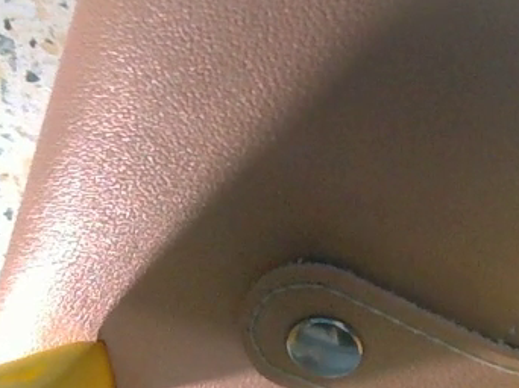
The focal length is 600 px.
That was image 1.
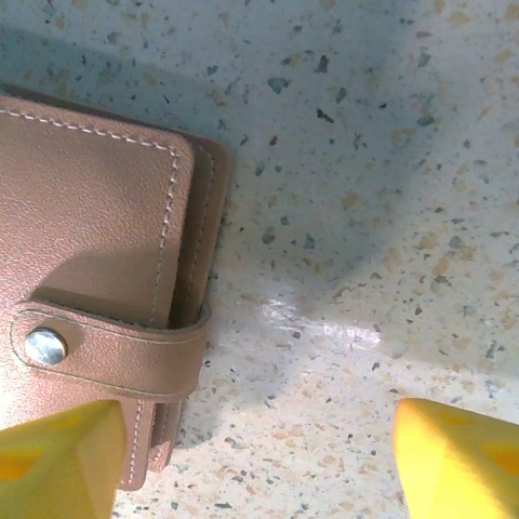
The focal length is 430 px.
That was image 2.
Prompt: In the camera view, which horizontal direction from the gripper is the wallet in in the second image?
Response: left

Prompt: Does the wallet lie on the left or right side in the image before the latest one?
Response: right

